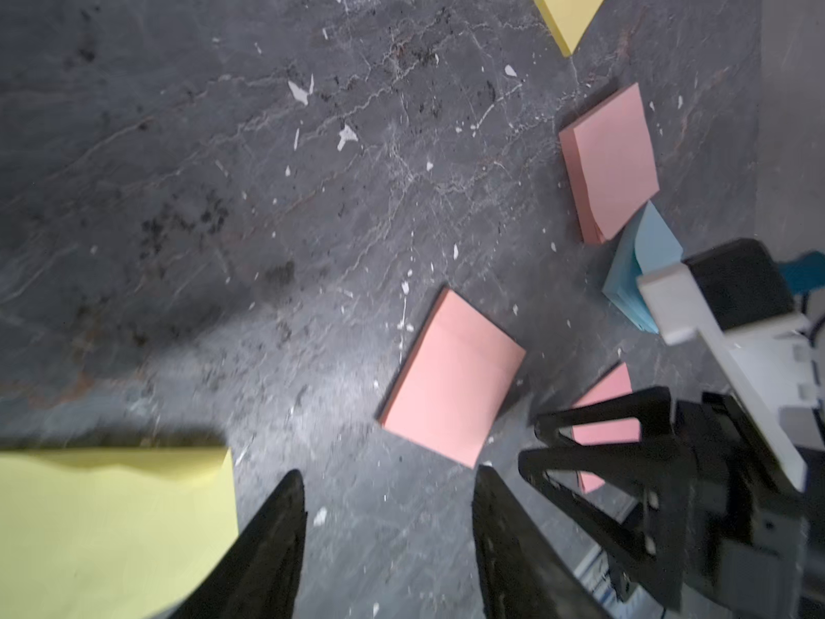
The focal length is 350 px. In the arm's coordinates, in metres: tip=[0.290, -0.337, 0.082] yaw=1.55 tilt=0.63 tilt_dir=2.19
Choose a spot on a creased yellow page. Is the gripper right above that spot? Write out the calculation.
Creased yellow page: pixel (97, 532)
Going straight down, the gripper lands at: (310, 400)
Error right in the picture ≈ -0.077 m
Error up in the picture ≈ -0.029 m
Picture right, in the arm's axes = (cos(yaw), sin(yaw)) = (cos(1.55), sin(1.55)) = (0.021, 1.000)
Picture up, in the arm's axes = (-sin(yaw), cos(yaw)) = (-1.000, 0.021)
Move = error right × picture right + error up × picture up = -0.077 × (0.021, 1.000) + (-0.029) × (-1.000, 0.021) = (0.027, -0.078) m
Target = tip + move = (0.290, -0.337) + (0.027, -0.078) = (0.317, -0.415) m
Length of the move = √(0.027² + (-0.078)²) = 0.083 m
Lined up (within 0.02 m)? 0.083 ≥ 0.02, so no
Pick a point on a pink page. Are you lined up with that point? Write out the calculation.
Pink page: pixel (615, 379)
Going straight down, the gripper lands at: (310, 400)
Error right in the picture ≈ 0.254 m
Error up in the picture ≈ -0.036 m (measured in the arm's xy plane; from this camera angle, the point appears above the landing spot)
Picture right, in the arm's axes = (cos(yaw), sin(yaw)) = (cos(1.55), sin(1.55)) = (0.021, 1.000)
Picture up, in the arm's axes = (-sin(yaw), cos(yaw)) = (-1.000, 0.021)
Move = error right × picture right + error up × picture up = 0.254 × (0.021, 1.000) + (-0.036) × (-1.000, 0.021) = (0.041, 0.253) m
Target = tip + move = (0.290, -0.337) + (0.041, 0.253) = (0.331, -0.084) m
Length of the move = √(0.041² + 0.253²) = 0.256 m
Lined up (within 0.02 m)? 0.256 ≥ 0.02, so no
